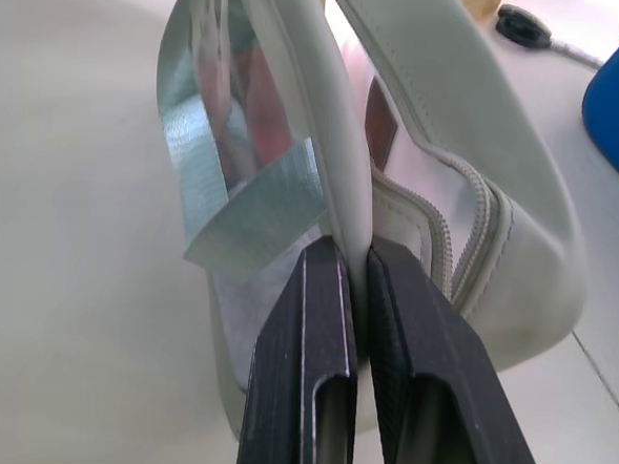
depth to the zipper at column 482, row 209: 9 centimeters.
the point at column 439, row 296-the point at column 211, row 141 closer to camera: The point at column 439, row 296.
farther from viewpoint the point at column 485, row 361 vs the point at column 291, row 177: The point at column 291, row 177.
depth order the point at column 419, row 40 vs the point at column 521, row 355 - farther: The point at column 419, row 40.
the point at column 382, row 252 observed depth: 8 centimeters.
